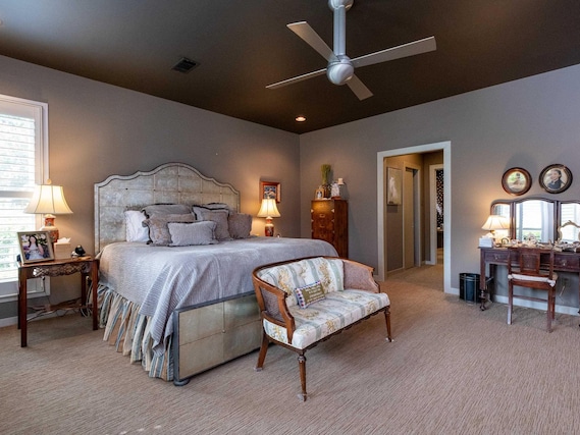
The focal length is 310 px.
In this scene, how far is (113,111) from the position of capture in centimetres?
402

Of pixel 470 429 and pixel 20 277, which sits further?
pixel 20 277

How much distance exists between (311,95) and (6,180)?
12.0ft

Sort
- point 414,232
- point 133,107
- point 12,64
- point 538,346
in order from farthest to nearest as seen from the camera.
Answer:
point 414,232, point 133,107, point 12,64, point 538,346

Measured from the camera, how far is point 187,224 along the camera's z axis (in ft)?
11.3

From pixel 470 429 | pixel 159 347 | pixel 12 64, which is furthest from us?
pixel 12 64

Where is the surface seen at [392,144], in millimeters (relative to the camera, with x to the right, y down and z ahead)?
(1699, -1211, 5102)

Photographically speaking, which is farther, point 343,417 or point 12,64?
point 12,64

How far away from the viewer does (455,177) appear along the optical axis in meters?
4.45

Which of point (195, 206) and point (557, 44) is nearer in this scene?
point (557, 44)

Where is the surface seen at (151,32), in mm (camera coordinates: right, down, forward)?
(-1241, -1662, 2796)

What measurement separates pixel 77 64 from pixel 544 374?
17.1ft

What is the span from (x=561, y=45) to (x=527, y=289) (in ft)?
9.18

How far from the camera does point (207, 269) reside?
240 cm

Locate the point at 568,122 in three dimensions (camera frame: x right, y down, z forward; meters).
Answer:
(3.23, -1.10, 3.57)

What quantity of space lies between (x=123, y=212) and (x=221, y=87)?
2044 mm

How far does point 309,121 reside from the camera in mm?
5551

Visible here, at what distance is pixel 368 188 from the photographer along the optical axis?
547 centimetres

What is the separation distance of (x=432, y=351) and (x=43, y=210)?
156 inches

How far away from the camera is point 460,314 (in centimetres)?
365

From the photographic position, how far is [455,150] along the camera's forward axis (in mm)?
4441

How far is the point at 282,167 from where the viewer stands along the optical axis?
241 inches

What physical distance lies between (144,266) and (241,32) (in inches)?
87.6
